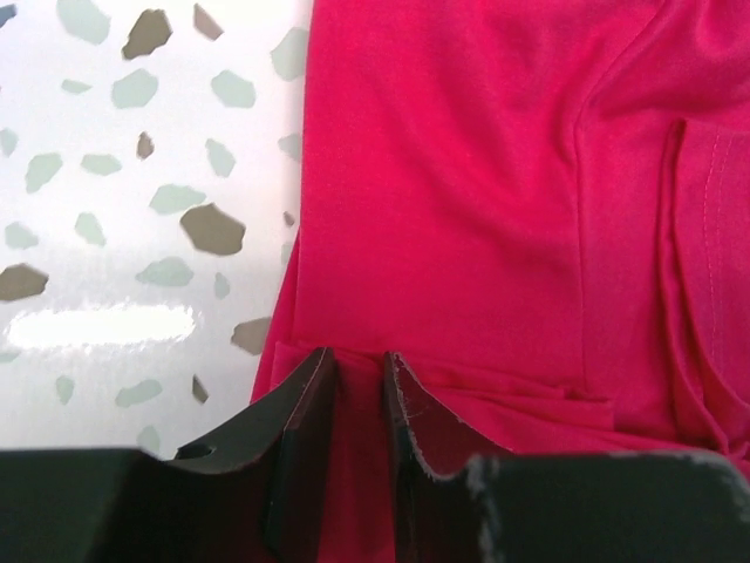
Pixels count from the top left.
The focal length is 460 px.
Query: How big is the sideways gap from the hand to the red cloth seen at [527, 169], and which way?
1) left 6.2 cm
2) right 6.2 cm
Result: 2
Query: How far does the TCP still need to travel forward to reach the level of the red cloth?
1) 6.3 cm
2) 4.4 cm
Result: 1
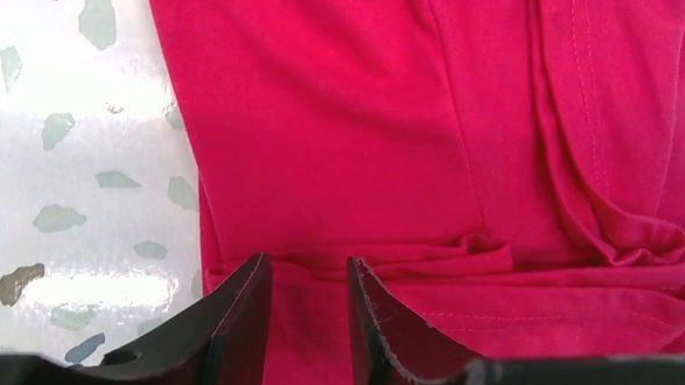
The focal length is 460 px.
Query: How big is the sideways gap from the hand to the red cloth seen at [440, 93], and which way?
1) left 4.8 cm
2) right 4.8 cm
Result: 2
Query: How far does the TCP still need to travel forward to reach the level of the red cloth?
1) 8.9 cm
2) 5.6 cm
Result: 2
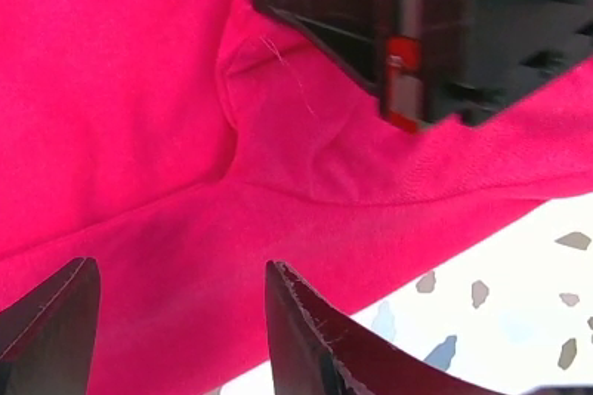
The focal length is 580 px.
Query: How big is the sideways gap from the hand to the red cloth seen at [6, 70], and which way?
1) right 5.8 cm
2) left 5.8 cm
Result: 2
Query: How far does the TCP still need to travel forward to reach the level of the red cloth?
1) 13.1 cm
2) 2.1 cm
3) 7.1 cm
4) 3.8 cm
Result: 3
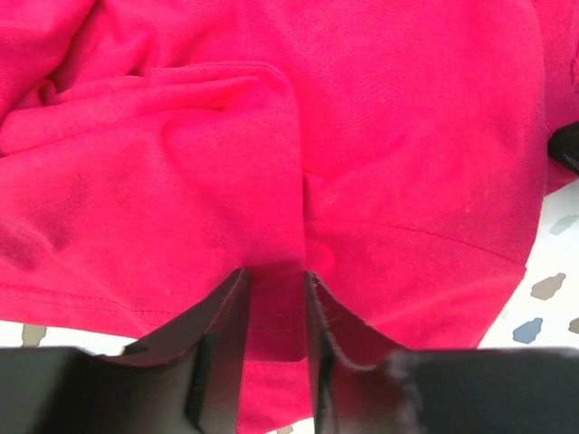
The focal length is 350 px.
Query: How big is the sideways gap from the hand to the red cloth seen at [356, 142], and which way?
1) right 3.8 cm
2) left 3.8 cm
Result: 1
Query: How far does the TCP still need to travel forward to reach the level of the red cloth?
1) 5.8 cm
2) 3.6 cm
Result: 1
